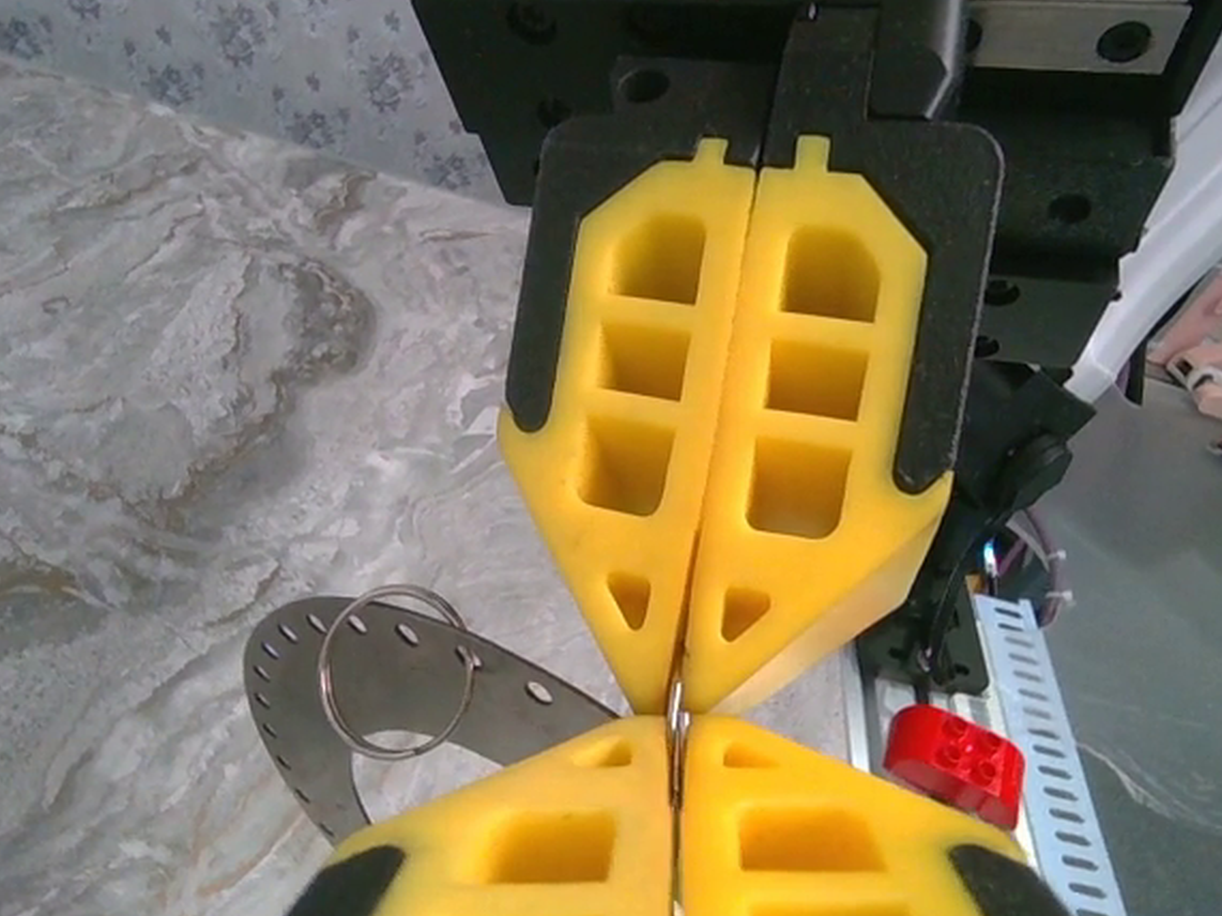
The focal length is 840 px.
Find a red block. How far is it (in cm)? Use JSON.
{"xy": [966, 767], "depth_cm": 37.8}
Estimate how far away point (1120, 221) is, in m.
0.121
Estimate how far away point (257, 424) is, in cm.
42.0
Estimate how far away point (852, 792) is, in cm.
7.1
